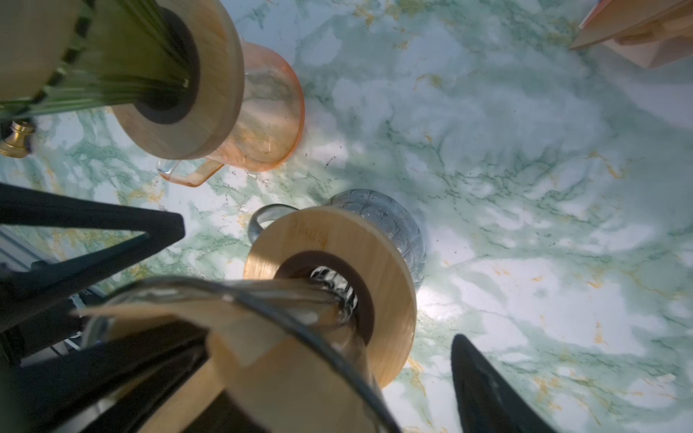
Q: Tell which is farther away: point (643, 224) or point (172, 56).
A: point (643, 224)
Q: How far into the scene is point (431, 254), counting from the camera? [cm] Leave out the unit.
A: 21.6
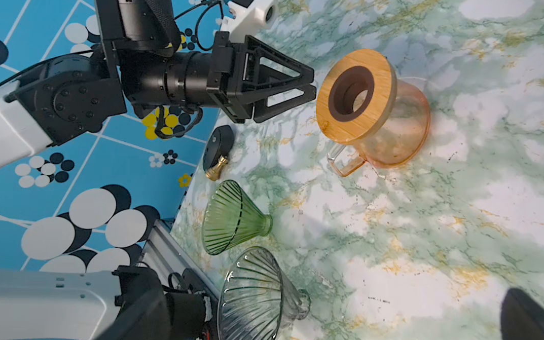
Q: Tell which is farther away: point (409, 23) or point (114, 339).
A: point (409, 23)
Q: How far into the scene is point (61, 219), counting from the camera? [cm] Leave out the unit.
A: 76.3
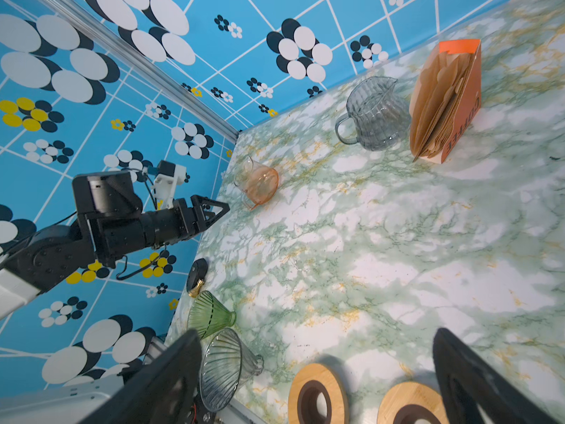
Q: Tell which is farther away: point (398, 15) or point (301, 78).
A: point (301, 78)
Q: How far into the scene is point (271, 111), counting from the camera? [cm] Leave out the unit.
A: 85.5
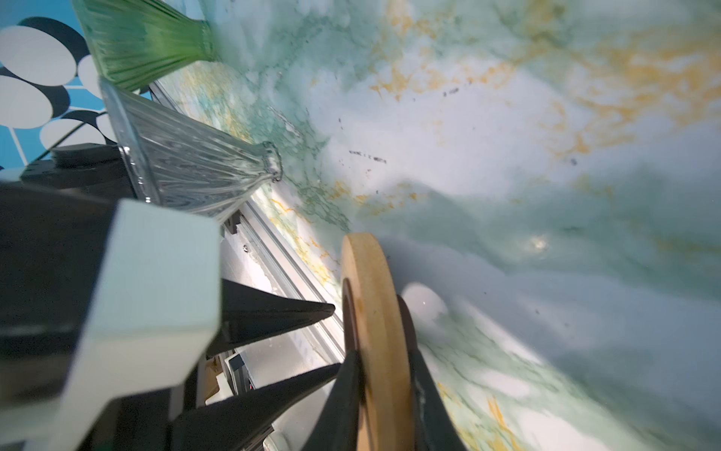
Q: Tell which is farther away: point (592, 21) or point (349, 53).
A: point (349, 53)
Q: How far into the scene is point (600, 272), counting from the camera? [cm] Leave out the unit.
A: 7.5
